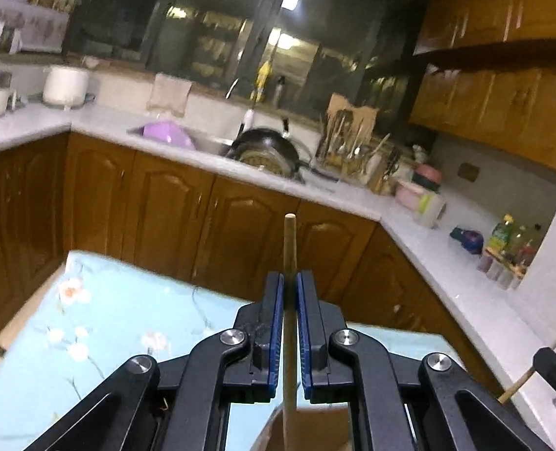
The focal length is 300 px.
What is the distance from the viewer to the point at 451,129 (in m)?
1.255

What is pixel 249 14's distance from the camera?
149.9 cm

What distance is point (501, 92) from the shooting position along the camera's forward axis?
2.993 feet

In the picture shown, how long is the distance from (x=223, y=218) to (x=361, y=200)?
634 mm

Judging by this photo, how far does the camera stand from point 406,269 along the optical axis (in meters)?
0.970

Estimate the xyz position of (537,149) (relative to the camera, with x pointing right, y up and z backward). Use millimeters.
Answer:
(884, 240, -719)

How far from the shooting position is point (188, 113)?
1.567 metres

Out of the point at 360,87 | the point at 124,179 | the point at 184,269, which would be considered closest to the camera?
the point at 124,179

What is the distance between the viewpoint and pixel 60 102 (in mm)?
1148

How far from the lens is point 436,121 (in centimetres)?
139.0

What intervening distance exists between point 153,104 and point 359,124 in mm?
1139

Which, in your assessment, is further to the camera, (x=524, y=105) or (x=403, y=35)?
(x=403, y=35)

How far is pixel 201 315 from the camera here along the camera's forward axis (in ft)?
1.561

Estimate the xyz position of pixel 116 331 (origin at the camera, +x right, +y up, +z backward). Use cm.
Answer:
(-23.5, -15.8, -37.8)

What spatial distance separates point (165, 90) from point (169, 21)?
20.25 inches

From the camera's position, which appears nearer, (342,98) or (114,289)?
(114,289)

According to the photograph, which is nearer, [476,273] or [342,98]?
[476,273]

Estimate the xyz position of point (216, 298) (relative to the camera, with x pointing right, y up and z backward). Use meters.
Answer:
(-0.111, -0.133, -0.527)

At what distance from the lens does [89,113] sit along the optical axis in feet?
4.111

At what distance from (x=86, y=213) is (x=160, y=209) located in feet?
1.311

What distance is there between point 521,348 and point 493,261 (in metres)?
0.477

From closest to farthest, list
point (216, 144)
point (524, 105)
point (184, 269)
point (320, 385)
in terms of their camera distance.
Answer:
point (320, 385), point (524, 105), point (184, 269), point (216, 144)

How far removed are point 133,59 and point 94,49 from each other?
322mm
